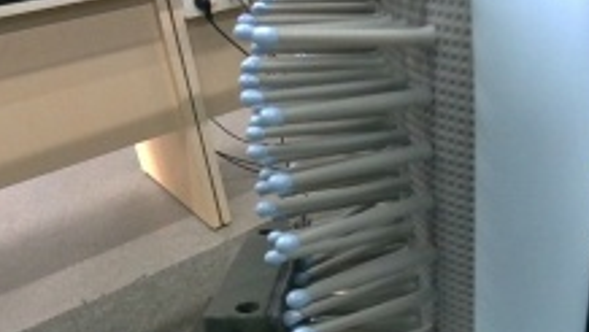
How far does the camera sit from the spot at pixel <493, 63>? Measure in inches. That's 2.3 inches.
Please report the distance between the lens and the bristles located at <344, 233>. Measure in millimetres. Close to 77 millimetres.
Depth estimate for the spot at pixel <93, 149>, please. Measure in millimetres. 1508 millimetres from the camera.
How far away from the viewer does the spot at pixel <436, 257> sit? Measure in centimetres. It's about 7.4 centimetres away.
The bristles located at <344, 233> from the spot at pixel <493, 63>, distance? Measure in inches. Around 1.2 inches.
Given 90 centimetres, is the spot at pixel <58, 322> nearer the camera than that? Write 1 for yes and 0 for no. 0
